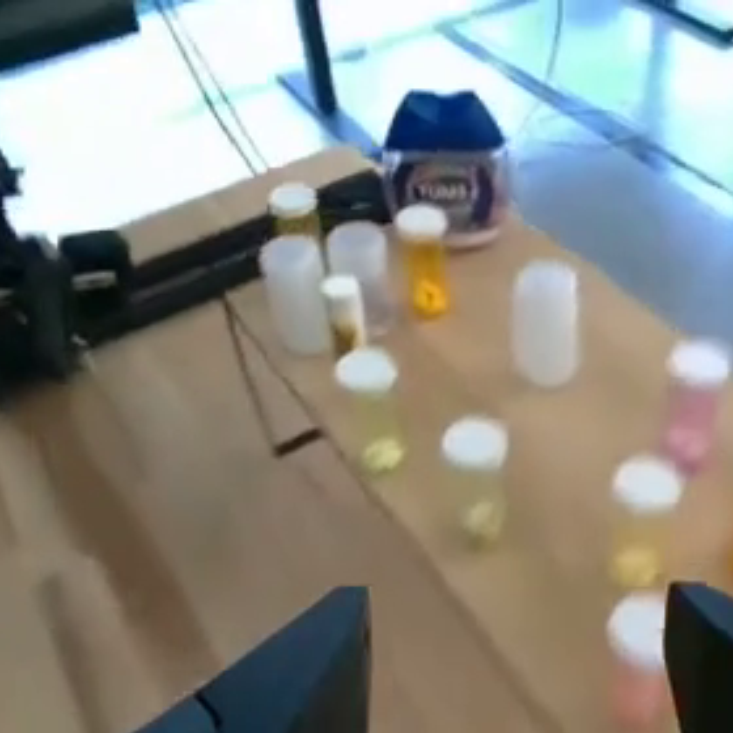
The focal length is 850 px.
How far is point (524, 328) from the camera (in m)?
0.43
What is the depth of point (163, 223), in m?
0.87
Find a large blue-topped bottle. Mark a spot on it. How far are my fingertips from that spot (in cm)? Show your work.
Where the fingertips would meet: pixel (532, 617), depth ≈ 10.9 cm
Large blue-topped bottle: pixel (443, 147), depth ≈ 48.5 cm
Forward = object depth - fingertip depth = 48.5 - 10.9 = 37.6 cm
Right of the fingertips ≈ -1.4 cm
Down from the fingertips ≈ -20.4 cm
Straight-line distance = √(forward² + right² + down²) = √(37.6² + (-1.4)² + (-20.4)²) = 42.8 cm
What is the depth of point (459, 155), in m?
0.49
